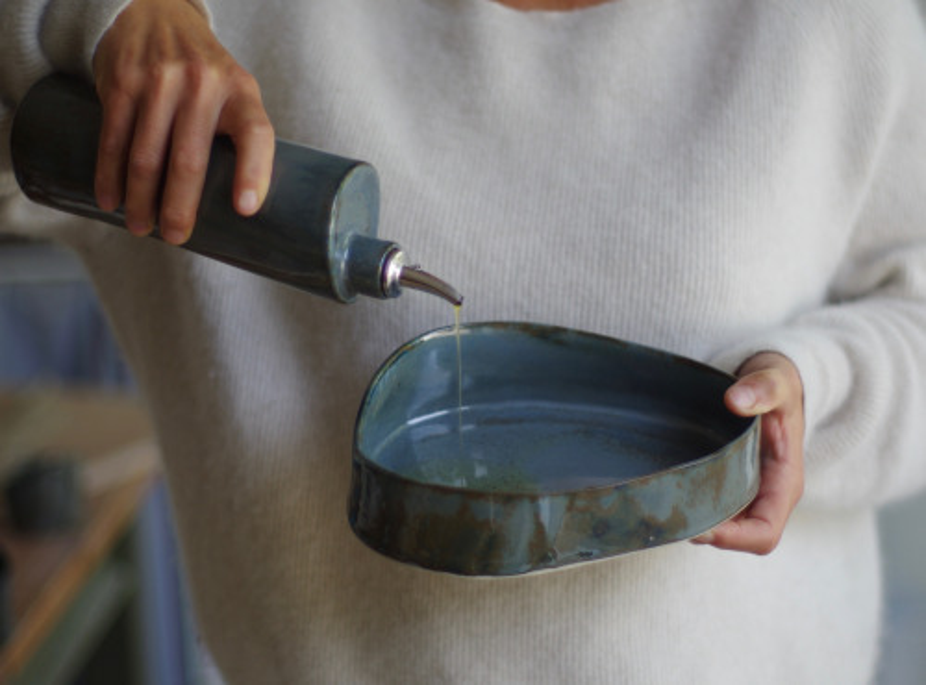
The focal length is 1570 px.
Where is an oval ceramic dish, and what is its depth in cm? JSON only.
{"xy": [541, 450], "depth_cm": 81.7}
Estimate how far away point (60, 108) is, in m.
0.793
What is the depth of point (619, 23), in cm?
94.1
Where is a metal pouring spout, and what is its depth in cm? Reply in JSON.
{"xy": [428, 284], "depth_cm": 76.9}
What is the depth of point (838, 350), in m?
0.866
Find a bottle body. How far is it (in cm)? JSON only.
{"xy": [260, 243], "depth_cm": 75.8}
